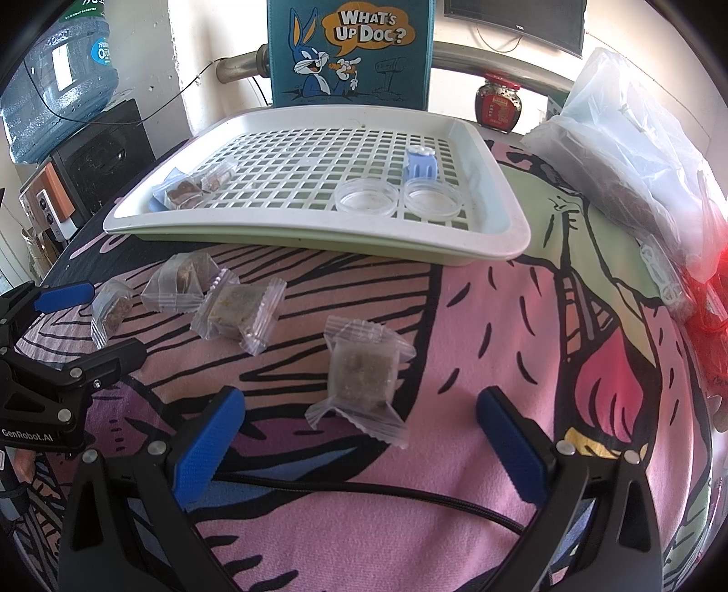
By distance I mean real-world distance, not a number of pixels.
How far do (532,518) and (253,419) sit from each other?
0.128 m

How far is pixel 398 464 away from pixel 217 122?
613 mm

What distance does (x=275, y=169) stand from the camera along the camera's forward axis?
221 millimetres

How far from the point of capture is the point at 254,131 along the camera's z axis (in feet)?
0.974

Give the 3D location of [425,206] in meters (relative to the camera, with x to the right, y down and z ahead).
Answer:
(0.042, -0.066, 0.171)

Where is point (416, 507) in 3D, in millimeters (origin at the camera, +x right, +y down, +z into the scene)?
(21, 76, 86)

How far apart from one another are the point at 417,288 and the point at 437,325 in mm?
25

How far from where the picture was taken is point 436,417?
0.108 meters

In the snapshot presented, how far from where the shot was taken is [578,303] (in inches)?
5.60

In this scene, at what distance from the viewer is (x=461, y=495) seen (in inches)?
3.42

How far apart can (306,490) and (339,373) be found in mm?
50

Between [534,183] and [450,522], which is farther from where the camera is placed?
[534,183]

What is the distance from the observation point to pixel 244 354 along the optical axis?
126 millimetres

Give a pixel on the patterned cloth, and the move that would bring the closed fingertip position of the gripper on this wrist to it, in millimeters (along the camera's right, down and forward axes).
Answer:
[478, 319], offset (61, -30, 8)

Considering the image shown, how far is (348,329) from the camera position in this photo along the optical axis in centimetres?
12.0

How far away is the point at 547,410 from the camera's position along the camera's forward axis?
0.105 meters

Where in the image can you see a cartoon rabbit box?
(348, 53)

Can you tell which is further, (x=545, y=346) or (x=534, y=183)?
(x=534, y=183)

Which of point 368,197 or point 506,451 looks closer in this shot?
point 506,451
